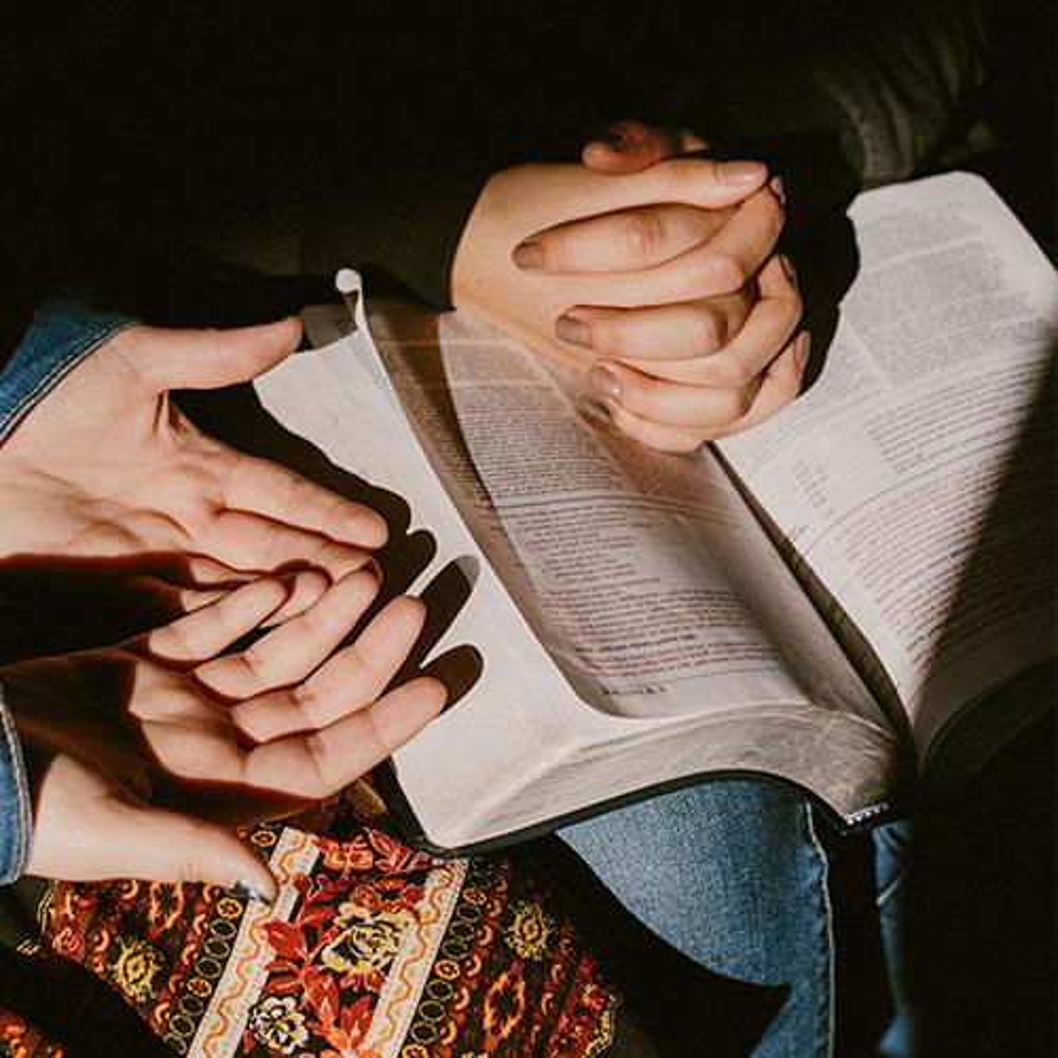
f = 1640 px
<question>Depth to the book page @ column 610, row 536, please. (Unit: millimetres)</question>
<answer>Close to 554 millimetres.</answer>
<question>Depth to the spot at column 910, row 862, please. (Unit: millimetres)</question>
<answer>Close to 745 millimetres.</answer>
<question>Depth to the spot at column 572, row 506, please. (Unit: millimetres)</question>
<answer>Close to 559 millimetres.</answer>
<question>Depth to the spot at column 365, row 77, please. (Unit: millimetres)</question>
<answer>Close to 636 millimetres.</answer>
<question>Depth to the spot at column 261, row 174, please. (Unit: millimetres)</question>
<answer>Close to 643 millimetres.</answer>
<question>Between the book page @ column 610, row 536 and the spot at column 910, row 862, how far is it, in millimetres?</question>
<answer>approx 283 millimetres</answer>
